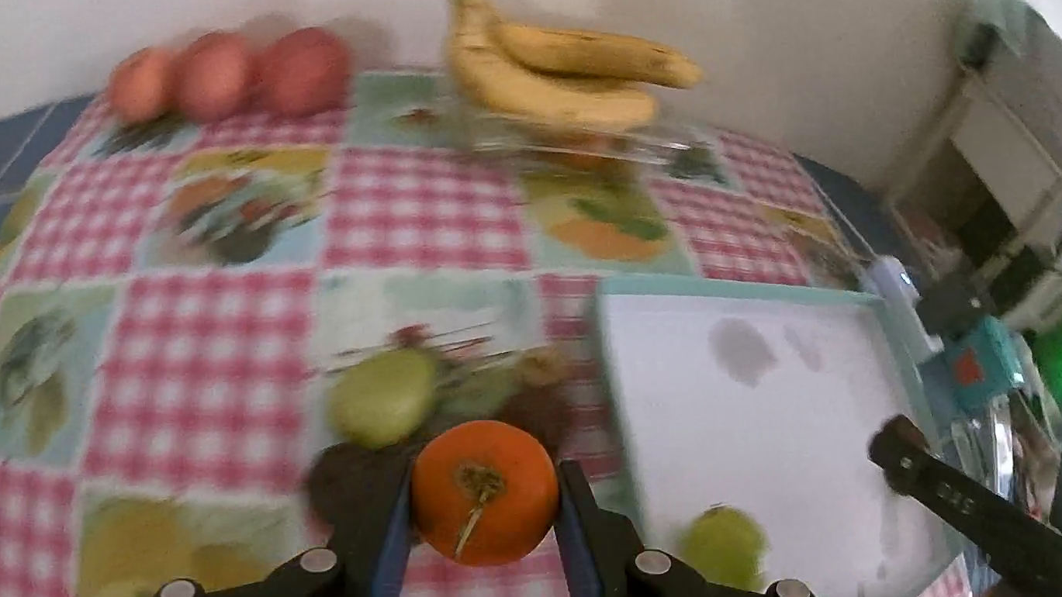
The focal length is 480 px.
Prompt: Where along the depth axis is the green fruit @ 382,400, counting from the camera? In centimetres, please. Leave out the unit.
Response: 19.1

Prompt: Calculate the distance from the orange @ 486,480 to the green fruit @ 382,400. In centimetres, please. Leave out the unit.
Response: 10.5

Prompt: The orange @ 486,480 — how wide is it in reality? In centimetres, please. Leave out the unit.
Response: 3.2

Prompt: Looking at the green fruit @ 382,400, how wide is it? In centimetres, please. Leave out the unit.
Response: 5.1

